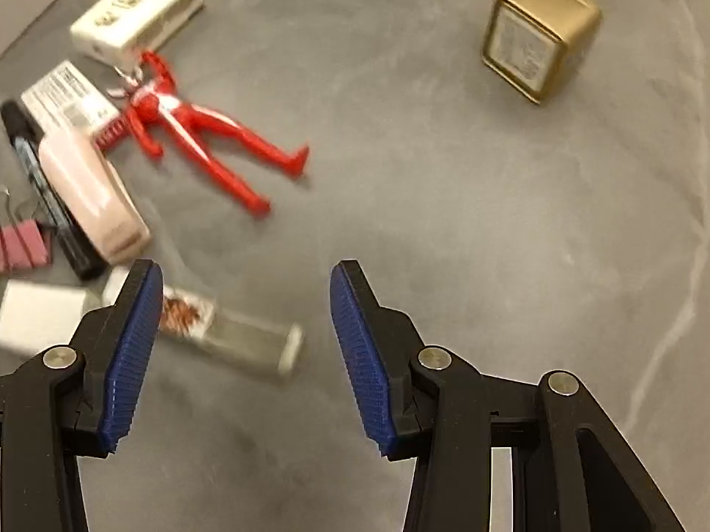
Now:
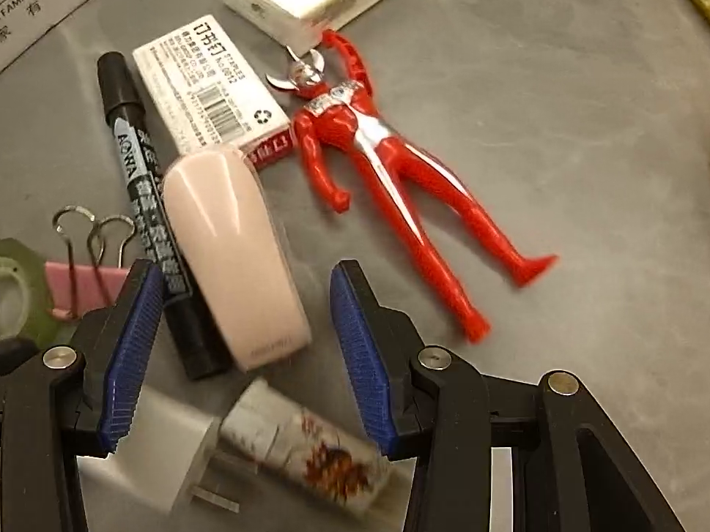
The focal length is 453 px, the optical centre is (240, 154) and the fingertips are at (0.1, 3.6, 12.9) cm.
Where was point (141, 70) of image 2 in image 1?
[27, 106]
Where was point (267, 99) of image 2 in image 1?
[104, 103]
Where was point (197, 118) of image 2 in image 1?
[64, 126]
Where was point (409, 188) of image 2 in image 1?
[201, 133]
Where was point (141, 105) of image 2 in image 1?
[30, 128]
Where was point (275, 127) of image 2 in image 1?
[111, 119]
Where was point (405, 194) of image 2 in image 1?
[197, 137]
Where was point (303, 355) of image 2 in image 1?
[148, 247]
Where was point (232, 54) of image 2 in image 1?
[82, 81]
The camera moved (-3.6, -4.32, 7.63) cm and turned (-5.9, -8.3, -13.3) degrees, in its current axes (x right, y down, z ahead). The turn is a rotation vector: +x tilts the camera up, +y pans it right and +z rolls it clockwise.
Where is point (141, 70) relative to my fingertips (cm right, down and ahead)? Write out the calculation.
In image 1: (27, 106)
Lens distortion: too large to triangulate
Estimated depth: about 17.4 cm
Right of the camera = (x - centre x) * depth / focal length = (141 - 240) * 17.4 / 453 = -3.8 cm
Down from the camera = (y - centre y) * depth / focal length = (70 - 154) * 17.4 / 453 = -3.2 cm
Offset = (right, down, depth) - fingertips = (-3.8, -3.2, 17.4) - (0.1, 3.6, 12.9) = (-3.9, -6.8, 4.5) cm
Is that point where the fingertips would close? no
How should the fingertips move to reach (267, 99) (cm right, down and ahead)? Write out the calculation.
In image 1: (104, 103)
Lens distortion: too large to triangulate
Estimated depth: about 15.4 cm
Right of the camera = (x - centre x) * depth / focal length = (267 - 240) * 15.4 / 453 = 0.9 cm
Down from the camera = (y - centre y) * depth / focal length = (99 - 154) * 15.4 / 453 = -1.9 cm
Offset = (right, down, depth) - fingertips = (0.9, -1.9, 15.4) - (0.1, 3.6, 12.9) = (0.8, -5.5, 2.5) cm
Is that point where the fingertips would close? no
